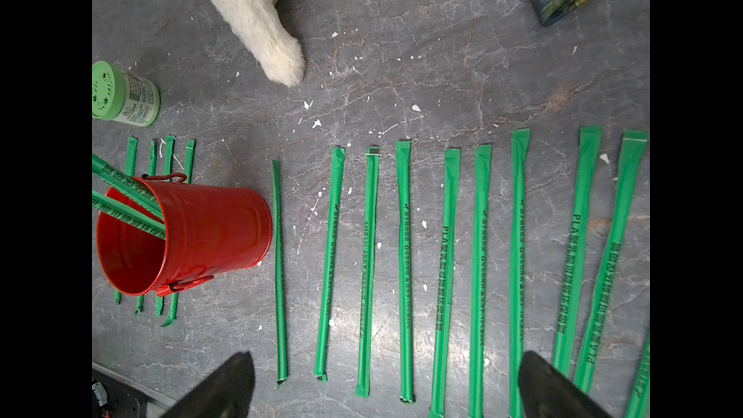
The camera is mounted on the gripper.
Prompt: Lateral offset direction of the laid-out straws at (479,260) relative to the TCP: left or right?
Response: Right.

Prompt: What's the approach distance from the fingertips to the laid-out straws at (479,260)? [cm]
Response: 13.6 centimeters.

